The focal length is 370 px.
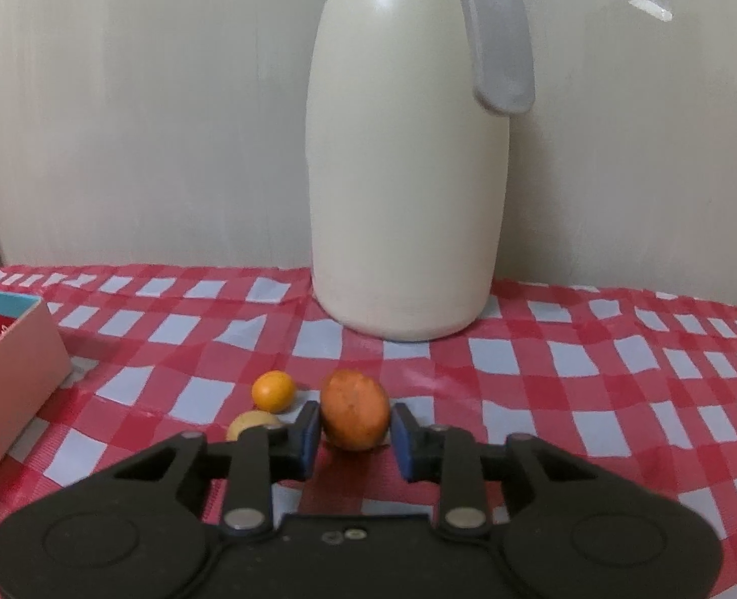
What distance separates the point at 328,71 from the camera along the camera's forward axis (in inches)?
7.00

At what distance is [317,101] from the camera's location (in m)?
0.193

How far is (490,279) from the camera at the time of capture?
245 millimetres

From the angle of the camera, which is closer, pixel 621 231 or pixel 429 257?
pixel 429 257

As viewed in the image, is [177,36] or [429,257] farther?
[177,36]

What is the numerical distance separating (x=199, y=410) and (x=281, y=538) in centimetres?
15.3

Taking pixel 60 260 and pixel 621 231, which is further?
pixel 60 260

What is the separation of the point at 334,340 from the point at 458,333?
0.269 ft

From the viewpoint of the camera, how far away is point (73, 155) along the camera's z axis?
0.336 metres

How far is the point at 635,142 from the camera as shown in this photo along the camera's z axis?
27.1 cm

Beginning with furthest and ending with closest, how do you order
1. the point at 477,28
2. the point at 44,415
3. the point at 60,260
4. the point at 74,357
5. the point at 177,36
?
the point at 60,260 > the point at 177,36 > the point at 74,357 > the point at 44,415 > the point at 477,28

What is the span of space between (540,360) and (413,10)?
214mm

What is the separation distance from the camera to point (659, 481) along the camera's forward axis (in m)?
0.131

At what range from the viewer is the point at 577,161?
0.964 feet

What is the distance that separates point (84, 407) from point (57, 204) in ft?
1.244

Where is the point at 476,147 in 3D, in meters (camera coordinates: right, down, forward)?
(0.057, -0.080, 0.181)

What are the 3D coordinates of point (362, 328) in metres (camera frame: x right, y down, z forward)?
(-0.003, 0.018, 0.236)

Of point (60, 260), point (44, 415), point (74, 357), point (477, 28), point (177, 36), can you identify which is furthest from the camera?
point (60, 260)

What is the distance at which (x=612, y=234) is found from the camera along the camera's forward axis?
320mm

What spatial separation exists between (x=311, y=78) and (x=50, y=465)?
0.874 feet

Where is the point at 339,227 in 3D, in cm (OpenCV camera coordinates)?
(-1.7, -4.2, 21.3)

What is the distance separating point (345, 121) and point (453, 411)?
0.526 feet

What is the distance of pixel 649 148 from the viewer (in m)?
0.271
